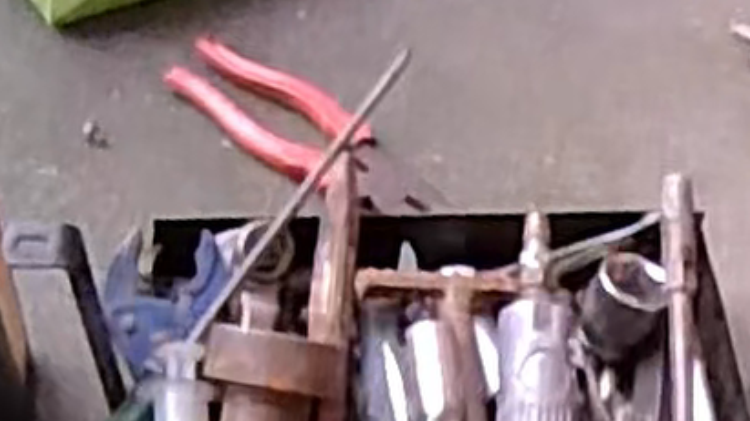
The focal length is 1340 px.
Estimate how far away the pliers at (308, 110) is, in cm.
73.6
